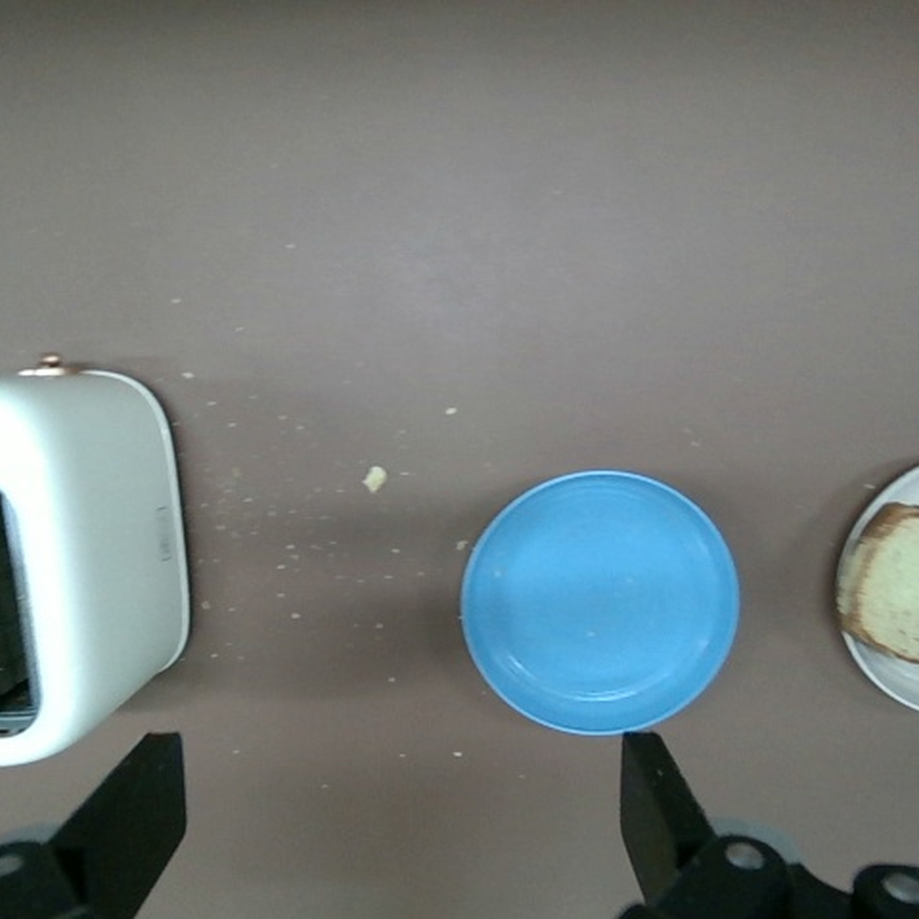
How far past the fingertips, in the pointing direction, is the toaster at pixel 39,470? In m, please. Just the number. 0.24
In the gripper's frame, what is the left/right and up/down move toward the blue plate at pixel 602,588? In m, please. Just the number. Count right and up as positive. +0.12, -0.06
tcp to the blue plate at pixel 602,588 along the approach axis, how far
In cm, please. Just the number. 38
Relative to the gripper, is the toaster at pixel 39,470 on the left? Yep
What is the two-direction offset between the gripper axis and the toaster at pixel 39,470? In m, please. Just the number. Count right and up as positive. -0.21, +0.04
